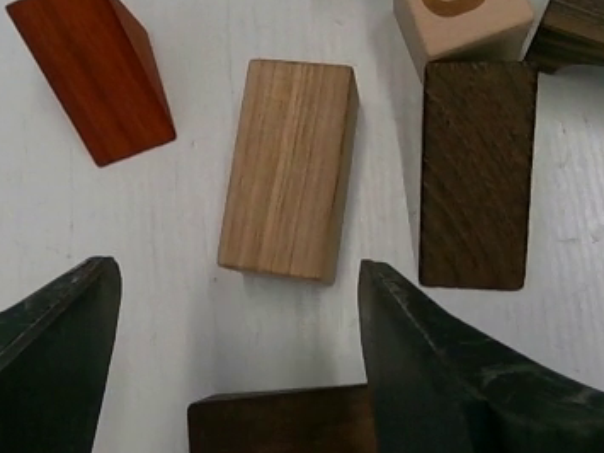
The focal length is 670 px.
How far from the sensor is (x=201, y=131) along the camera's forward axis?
21.8cm

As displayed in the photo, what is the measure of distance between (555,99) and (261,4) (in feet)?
0.323

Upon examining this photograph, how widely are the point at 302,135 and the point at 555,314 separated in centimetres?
8.8

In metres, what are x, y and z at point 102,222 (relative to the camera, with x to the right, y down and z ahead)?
(-0.066, -0.002, 0.219)

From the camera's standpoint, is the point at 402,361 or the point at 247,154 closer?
the point at 402,361

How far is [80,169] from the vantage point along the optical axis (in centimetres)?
22.2

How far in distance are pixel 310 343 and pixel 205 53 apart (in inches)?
3.99

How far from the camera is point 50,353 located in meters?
0.103

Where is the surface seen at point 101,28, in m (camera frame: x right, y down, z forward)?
(-0.060, -0.060, 0.195)

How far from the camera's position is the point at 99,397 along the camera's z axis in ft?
0.444

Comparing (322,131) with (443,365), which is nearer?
(443,365)

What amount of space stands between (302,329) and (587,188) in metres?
0.093

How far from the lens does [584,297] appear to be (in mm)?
195

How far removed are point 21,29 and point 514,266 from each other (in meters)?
0.160

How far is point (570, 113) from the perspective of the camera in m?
0.202

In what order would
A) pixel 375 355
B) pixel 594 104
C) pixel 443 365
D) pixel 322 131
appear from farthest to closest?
pixel 594 104 > pixel 322 131 > pixel 375 355 > pixel 443 365

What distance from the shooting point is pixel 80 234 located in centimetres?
21.9

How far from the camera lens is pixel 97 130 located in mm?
213

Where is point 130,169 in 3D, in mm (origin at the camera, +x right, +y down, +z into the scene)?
(-58, -19, 220)

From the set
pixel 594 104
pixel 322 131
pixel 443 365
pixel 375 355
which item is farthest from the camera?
pixel 594 104

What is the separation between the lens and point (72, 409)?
0.115 meters

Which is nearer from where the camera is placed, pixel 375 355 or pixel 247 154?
pixel 375 355

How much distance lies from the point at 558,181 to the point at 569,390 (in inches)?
5.19
